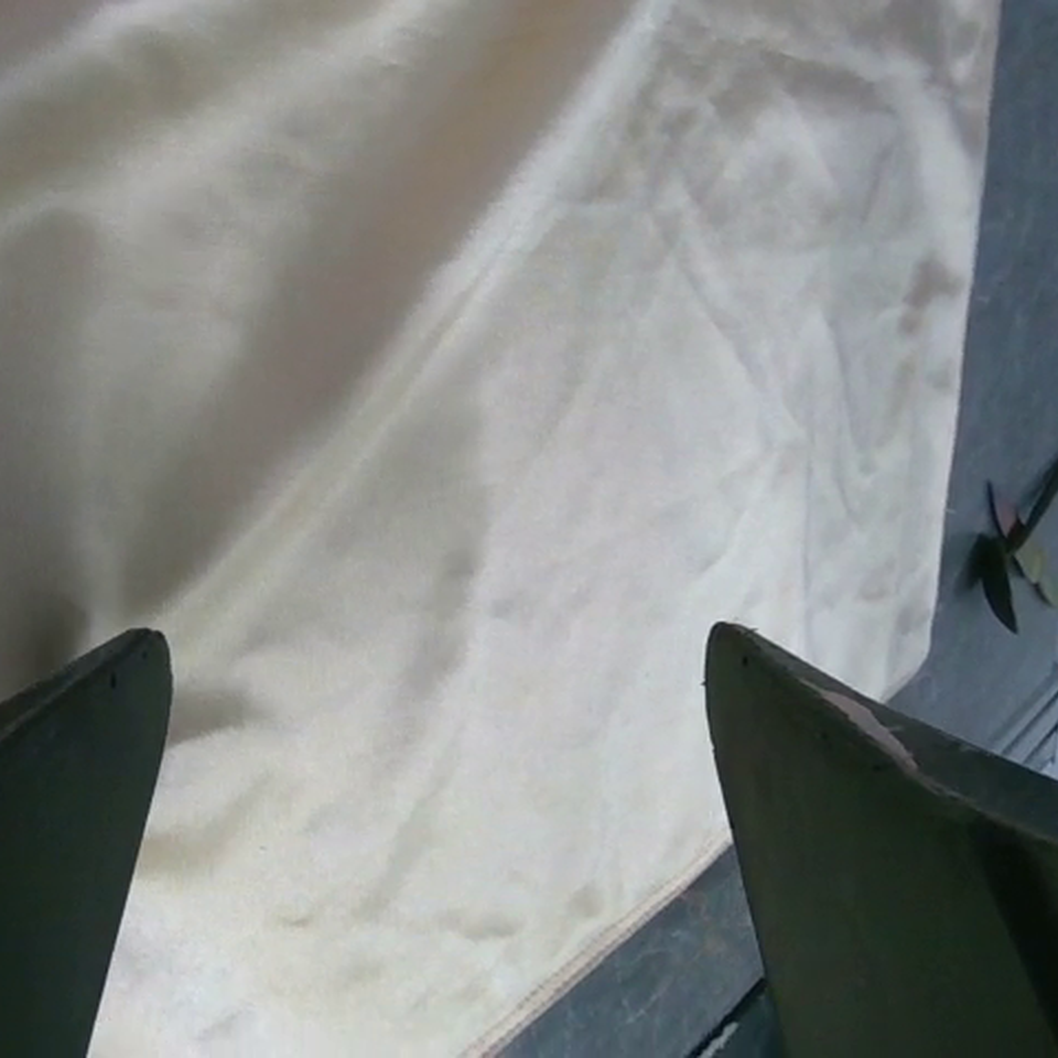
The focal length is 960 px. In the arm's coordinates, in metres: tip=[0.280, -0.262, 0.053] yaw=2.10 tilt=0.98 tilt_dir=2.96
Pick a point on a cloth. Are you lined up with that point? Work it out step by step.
Cloth: at (349, 336)
Spot straight below the gripper: (271, 598)
Offset right in the image ≈ 0.018 m
Offset up in the image ≈ 0.049 m
Image right, in the arm's axes = (cos(yaw), sin(yaw)) = (cos(2.10), sin(2.10)) = (-0.505, 0.863)
Image up, in the arm's axes = (-sin(yaw), cos(yaw)) = (-0.863, -0.505)
Move = offset right · image right + offset up · image up = 0.018 · (-0.505, 0.863) + 0.049 · (-0.863, -0.505) = (-0.051, -0.009) m
New position = tip + move = (0.280, -0.262) + (-0.051, -0.009) = (0.229, -0.271) m
Length of the move = √((-0.051)² + (-0.009)²) = 0.052 m
Lined up (within 0.02 m)? 0.052 ≥ 0.02, so no
